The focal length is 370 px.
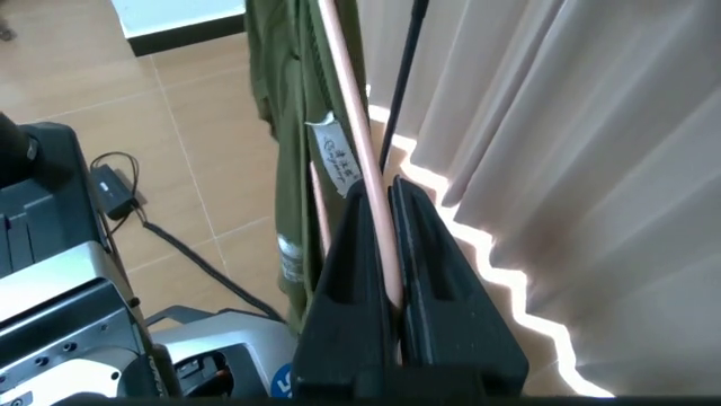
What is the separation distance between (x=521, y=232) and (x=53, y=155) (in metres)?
1.020

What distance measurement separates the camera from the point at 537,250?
3.295ft

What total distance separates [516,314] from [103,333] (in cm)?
99.9

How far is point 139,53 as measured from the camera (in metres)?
1.569

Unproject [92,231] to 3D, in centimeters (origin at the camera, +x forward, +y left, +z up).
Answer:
(40.7, 30.0, -3.0)

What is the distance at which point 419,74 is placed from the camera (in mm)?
1069

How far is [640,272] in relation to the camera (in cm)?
78.0

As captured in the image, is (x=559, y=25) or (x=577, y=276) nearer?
(x=559, y=25)

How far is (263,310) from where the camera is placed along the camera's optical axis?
1030mm

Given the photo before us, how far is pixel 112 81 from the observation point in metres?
1.492

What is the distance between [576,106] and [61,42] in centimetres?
206.7

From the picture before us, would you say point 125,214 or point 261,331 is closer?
point 261,331

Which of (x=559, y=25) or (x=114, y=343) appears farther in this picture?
(x=559, y=25)

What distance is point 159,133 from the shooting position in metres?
1.351

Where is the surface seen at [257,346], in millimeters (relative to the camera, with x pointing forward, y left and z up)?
(797, 221, -311)

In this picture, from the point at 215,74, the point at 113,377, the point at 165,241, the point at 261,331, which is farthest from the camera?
the point at 215,74

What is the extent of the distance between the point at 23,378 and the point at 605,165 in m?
0.921

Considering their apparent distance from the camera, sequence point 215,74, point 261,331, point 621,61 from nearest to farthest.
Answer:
1. point 621,61
2. point 261,331
3. point 215,74

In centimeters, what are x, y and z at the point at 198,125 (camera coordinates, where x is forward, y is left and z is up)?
(137.3, 60.3, 30.1)

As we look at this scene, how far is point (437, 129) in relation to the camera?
1.083 m

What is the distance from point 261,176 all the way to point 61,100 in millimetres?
927

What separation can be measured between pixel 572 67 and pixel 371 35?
66.4cm

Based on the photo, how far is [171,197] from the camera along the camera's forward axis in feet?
3.982
